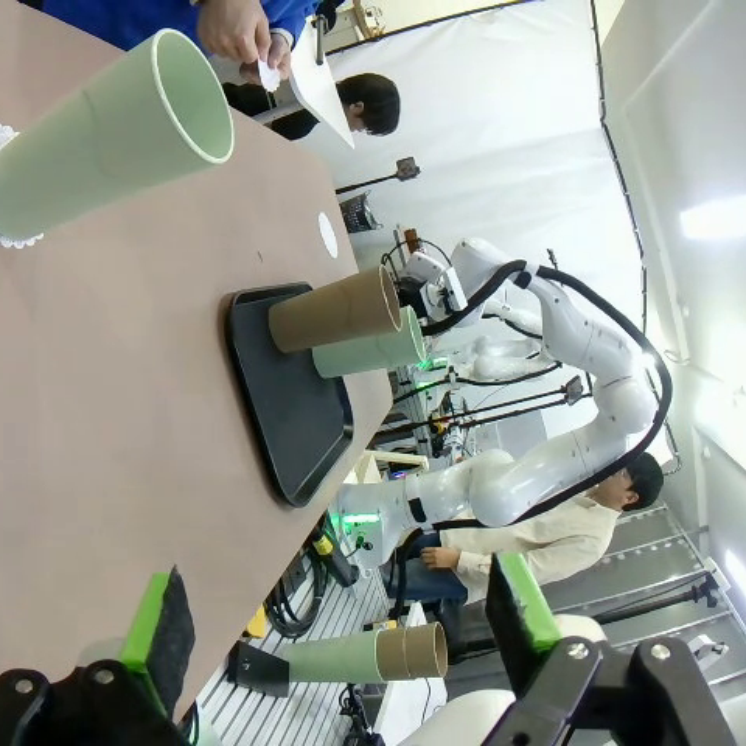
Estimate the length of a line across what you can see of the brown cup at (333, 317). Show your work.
Physical size ≈ 6.9 cm
Opposite edges: (327, 285), (338, 340)
Apparent size = √((338 - 327)² + (340 - 285)²) = 56 px
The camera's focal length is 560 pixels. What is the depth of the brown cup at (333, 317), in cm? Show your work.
Depth = focal length · physical size / apparent size = 560 · 6.9 / 56 = 69.0 cm
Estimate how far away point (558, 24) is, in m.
2.474
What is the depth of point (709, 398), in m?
3.299
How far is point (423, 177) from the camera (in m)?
3.105
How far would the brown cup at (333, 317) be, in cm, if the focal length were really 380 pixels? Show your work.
Depth = focal length · physical size / apparent size = 380 · 6.9 / 56 = 46.8 cm
